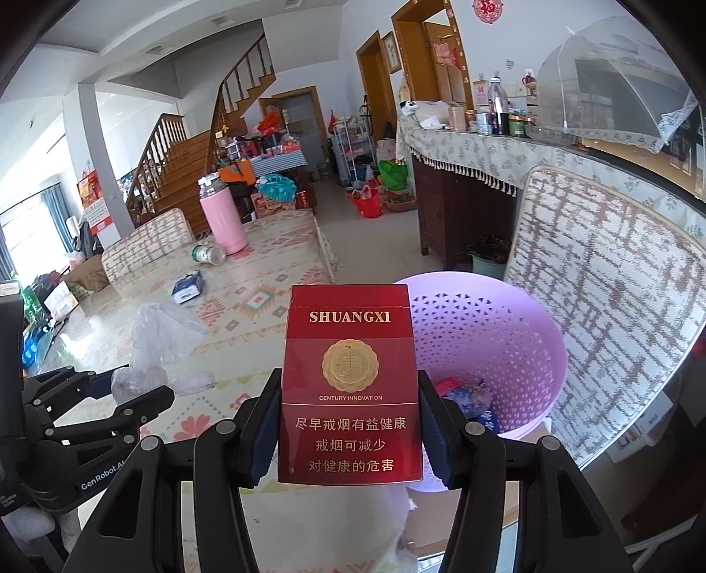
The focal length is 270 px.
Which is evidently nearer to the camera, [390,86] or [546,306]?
[546,306]

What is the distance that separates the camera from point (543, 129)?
531 mm

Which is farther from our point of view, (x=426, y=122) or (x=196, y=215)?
(x=196, y=215)

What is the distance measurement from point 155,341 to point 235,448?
0.543 ft

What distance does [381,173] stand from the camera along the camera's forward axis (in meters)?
2.744

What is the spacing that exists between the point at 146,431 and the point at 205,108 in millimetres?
5712

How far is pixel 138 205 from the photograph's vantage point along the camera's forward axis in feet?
8.652

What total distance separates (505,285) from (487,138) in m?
0.826

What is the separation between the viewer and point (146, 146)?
9.051 ft

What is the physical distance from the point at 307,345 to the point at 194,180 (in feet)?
13.645

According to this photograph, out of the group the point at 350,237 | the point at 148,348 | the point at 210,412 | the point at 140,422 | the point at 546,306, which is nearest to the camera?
the point at 140,422

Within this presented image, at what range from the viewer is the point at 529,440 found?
33.2 centimetres

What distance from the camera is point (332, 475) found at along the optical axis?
0.281 feet

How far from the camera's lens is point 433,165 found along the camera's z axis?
1.219m

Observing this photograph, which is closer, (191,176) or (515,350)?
(515,350)

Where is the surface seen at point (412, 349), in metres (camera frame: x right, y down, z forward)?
(0.026, 0.019, 0.108)

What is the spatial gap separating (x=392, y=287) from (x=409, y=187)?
302.9 centimetres

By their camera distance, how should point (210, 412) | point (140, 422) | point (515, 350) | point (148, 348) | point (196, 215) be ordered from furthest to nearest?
1. point (196, 215)
2. point (515, 350)
3. point (210, 412)
4. point (148, 348)
5. point (140, 422)

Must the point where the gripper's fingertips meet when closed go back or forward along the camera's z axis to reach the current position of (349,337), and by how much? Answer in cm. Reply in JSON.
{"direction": "back", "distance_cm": 1.9}

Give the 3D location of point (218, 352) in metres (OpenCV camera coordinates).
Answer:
(-0.160, 0.060, 0.304)

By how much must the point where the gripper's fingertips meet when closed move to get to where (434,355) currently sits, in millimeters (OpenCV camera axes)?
(124, 39, 247)

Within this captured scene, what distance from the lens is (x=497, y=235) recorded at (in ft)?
4.754

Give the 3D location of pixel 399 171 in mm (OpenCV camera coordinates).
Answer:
(558, -1457, 2680)

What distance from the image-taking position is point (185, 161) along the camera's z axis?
329.4 centimetres

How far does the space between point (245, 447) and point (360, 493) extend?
0.433ft

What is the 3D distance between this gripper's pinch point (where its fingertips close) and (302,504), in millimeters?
115

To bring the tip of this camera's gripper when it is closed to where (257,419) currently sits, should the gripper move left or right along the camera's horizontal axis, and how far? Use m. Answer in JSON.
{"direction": "left", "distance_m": 0.031}
